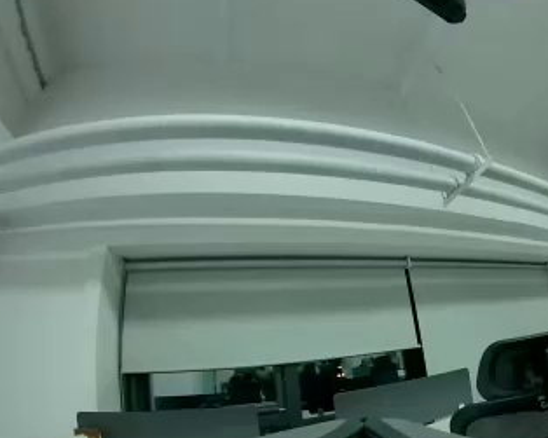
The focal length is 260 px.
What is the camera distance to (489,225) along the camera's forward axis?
155.2cm

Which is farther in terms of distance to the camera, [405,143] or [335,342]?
[335,342]

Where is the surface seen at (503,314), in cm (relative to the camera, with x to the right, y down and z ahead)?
(175.9, 66.8, 143.3)

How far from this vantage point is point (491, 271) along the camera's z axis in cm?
163.5

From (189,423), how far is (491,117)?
320.9 cm

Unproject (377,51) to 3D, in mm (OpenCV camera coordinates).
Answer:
(680, -1310, 1844)

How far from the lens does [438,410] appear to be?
87.6 centimetres

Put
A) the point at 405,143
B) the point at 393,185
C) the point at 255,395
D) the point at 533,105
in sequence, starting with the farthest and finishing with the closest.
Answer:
the point at 533,105 → the point at 393,185 → the point at 255,395 → the point at 405,143

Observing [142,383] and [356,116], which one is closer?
[142,383]

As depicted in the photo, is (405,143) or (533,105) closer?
(405,143)

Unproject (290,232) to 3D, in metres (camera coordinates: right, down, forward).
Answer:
(0.086, 0.073, 1.440)

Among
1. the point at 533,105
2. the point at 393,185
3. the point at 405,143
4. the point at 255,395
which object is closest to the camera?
the point at 405,143

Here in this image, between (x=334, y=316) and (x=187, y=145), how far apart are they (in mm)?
1309

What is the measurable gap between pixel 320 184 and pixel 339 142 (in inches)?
14.94

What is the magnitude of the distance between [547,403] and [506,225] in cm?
180.9

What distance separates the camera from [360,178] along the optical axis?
1.294m

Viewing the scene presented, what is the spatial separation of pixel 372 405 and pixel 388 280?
84.5 centimetres

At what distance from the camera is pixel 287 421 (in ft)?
3.755

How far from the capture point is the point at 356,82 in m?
2.048

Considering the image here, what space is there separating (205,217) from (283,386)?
100.6 centimetres

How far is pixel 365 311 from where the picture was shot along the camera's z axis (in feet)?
4.685

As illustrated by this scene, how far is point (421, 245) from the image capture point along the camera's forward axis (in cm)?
147.4

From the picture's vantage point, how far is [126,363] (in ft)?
4.079
